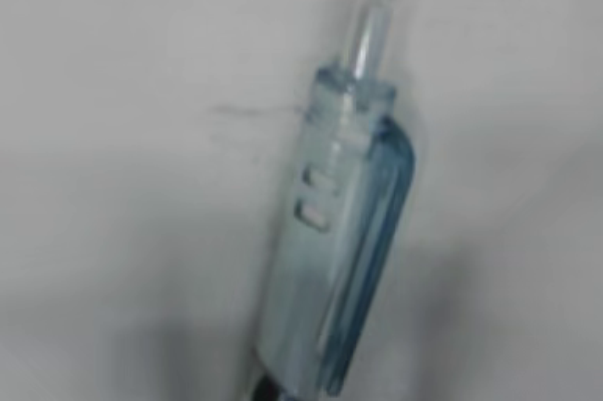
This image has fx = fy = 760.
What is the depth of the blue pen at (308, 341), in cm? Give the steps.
Actual size ≈ 1.5 cm
Edges: (256, 328), (353, 353)
Size in pixels = √((353 - 256)² + (353 - 328)²) = 100 px
Depth = focal length · actual size / size in pixels = 760 · 1.5 / 100 = 11.4 cm
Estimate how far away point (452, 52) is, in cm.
10.0
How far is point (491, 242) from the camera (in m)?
0.110
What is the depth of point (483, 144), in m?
0.104
